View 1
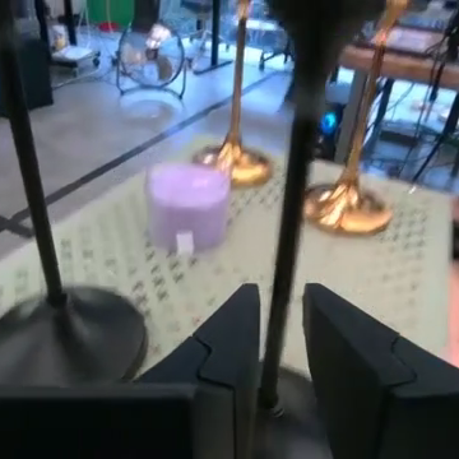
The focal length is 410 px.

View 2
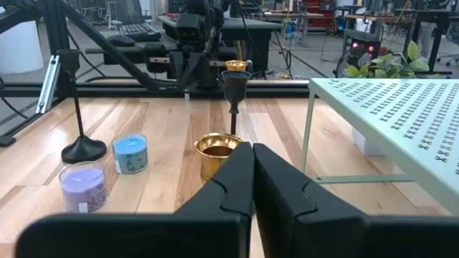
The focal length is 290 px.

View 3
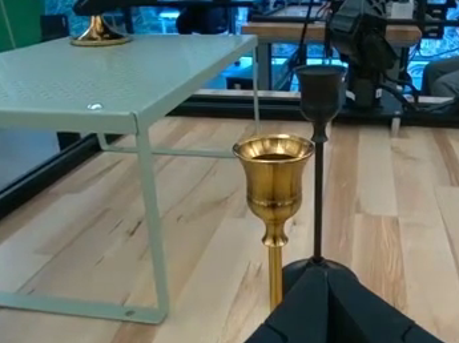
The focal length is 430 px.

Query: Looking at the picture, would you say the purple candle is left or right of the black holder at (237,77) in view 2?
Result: left
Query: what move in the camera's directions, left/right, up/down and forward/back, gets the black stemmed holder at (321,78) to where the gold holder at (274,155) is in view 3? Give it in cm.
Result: left: 2.6 centimetres, then down: 5.9 centimetres, then back: 7.9 centimetres
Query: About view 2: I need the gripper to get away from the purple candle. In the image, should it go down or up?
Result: up
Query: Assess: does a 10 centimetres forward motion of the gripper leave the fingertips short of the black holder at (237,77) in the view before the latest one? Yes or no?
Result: yes
